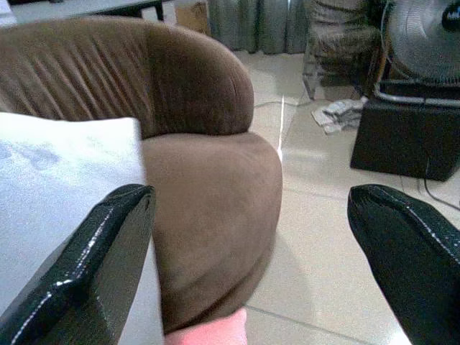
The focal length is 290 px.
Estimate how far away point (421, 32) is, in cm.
99.7
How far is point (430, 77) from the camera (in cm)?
107.3
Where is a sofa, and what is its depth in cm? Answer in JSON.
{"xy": [208, 187], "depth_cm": 65.8}
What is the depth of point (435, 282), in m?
0.066
